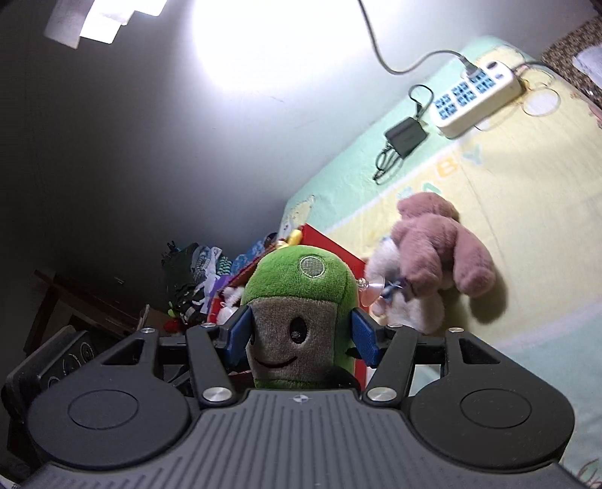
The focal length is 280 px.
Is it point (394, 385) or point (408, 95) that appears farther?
point (408, 95)

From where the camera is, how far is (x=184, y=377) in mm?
167

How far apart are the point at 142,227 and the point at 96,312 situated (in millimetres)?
1467

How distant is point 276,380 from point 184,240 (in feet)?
3.80

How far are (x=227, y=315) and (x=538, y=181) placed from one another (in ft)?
1.64

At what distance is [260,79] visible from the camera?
0.60m

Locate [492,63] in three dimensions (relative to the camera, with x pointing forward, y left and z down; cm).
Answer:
(30.5, -30.8, -29.4)

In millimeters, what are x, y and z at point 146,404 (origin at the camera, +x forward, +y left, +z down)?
(48, 34, 35)

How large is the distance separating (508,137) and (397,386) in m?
0.38

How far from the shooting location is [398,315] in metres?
0.28

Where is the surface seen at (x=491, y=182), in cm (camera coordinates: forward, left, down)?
(28.5, -23.3, -7.6)

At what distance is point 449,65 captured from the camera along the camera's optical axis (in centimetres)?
46.7

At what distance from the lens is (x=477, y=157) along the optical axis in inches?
12.63

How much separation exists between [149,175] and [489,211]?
1.01m

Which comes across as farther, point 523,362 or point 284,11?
point 284,11

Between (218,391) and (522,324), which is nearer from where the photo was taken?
(218,391)

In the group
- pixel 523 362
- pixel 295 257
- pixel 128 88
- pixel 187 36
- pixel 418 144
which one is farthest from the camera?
pixel 128 88

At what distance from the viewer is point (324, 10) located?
44.3cm

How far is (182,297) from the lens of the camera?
3.136 ft

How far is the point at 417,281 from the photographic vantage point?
22.6 centimetres

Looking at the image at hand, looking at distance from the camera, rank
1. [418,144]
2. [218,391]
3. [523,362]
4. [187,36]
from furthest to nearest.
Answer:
[187,36] → [418,144] → [523,362] → [218,391]

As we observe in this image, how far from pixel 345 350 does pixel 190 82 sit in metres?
0.75

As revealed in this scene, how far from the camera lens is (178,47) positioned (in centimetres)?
52.8
